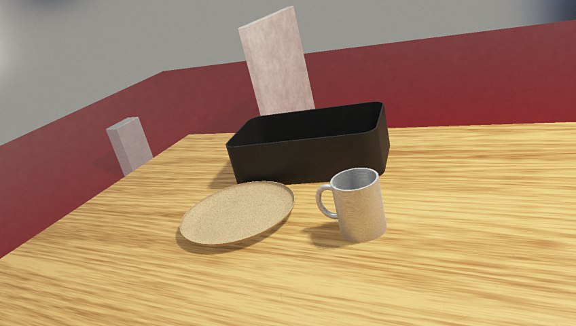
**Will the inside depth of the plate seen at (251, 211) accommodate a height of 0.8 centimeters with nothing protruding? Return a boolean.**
true

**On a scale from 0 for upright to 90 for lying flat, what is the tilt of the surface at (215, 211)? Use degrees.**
90 deg

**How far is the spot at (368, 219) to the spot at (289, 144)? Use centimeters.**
27.8 centimeters

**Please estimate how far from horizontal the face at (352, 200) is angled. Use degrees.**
90 deg

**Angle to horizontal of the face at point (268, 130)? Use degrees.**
90 deg

